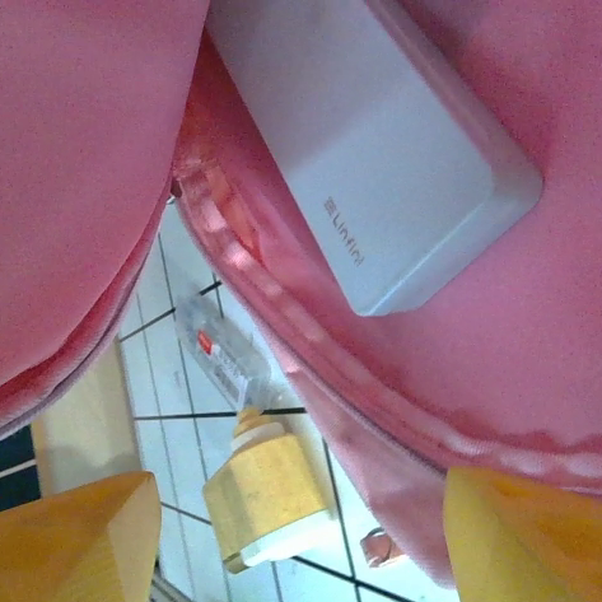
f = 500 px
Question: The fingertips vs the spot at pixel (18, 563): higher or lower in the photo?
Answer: higher

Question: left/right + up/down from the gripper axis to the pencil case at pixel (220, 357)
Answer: left: 5.0 centimeters; down: 11.7 centimeters

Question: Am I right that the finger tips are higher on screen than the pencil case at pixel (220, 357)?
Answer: no

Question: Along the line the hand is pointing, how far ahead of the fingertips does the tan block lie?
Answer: 13.8 centimeters

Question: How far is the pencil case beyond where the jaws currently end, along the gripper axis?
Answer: 23.8 centimeters

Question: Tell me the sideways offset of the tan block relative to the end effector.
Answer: left: 1.6 centimeters

